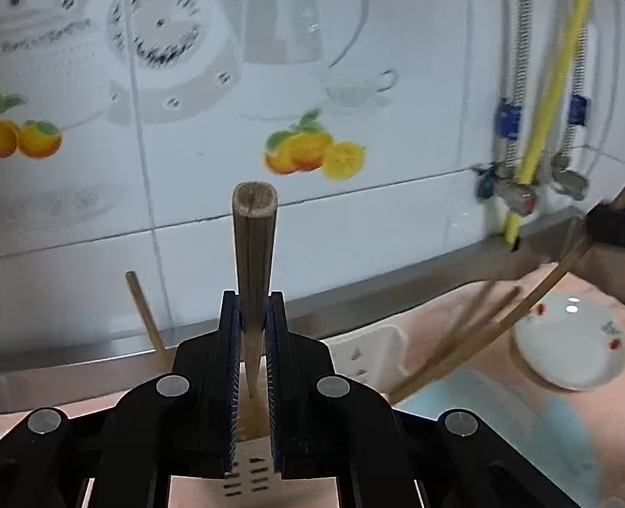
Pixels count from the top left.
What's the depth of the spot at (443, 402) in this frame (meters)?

The camera is 0.453 meters from the spot at (443, 402).

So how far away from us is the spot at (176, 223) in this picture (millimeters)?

The depth is 331 millimeters.

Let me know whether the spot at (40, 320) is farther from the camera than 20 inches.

No

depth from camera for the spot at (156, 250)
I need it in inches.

Approximately 13.2 inches.

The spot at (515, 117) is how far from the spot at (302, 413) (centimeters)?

It comes to 43.6 centimeters.

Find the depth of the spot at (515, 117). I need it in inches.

The depth is 15.8 inches.

